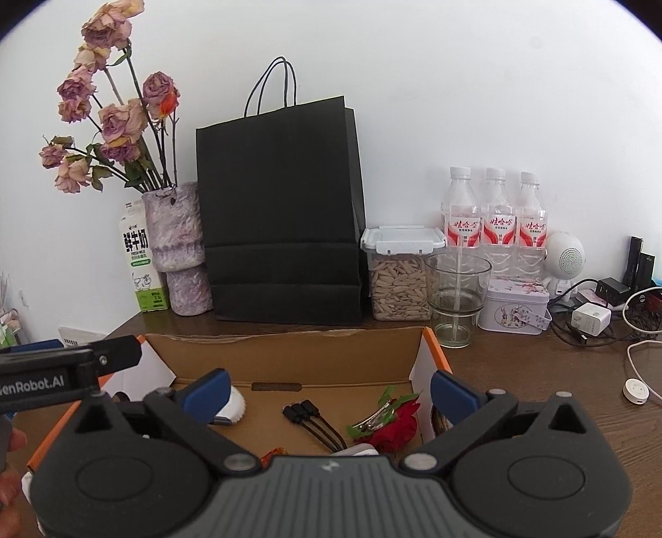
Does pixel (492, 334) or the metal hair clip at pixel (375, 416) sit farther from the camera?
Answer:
Pixel (492, 334).
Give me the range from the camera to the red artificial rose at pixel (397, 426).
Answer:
Approximately 0.221 m.
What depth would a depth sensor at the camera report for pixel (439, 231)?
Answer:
Approximately 0.447 m.
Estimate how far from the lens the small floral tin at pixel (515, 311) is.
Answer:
Approximately 0.377 m.
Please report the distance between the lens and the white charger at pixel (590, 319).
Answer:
Approximately 0.342 m.
